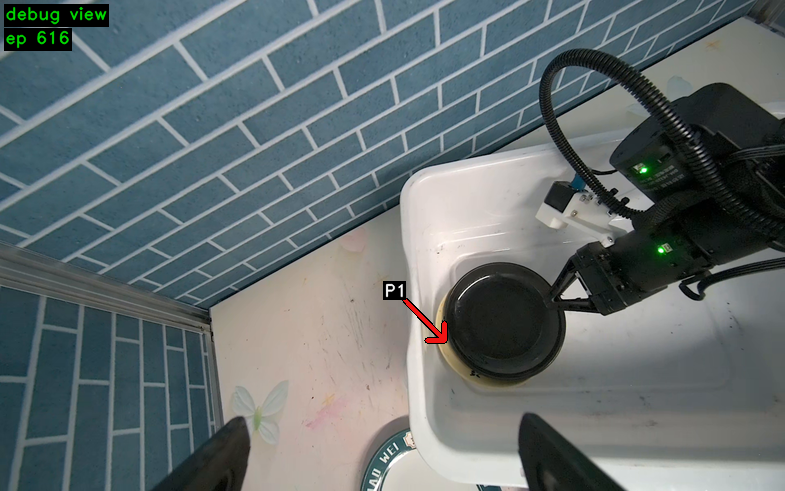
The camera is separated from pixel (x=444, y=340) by 394 millimetres.
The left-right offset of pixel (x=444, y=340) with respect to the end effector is 94 millimetres to the right.
